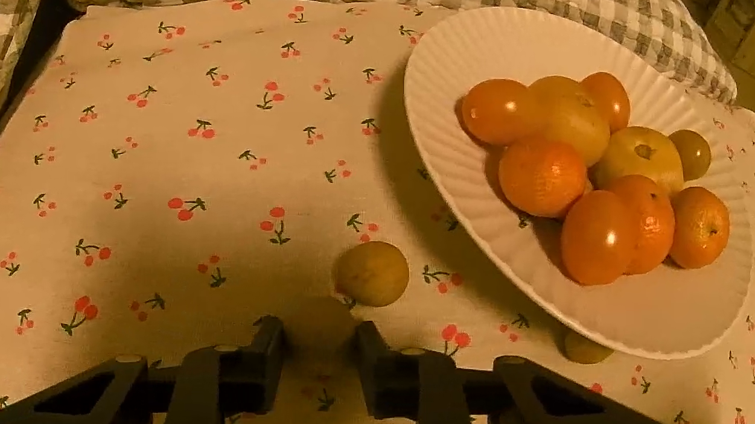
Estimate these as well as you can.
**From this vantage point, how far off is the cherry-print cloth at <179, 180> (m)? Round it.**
0.19 meters

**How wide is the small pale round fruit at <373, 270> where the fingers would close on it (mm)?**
27 millimeters

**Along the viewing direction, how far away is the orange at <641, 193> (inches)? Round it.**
6 inches

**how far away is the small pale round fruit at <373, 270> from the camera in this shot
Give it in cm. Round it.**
16 centimeters

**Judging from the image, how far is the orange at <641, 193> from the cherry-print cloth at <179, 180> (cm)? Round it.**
20 centimeters

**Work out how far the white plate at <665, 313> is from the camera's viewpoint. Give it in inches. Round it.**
6 inches

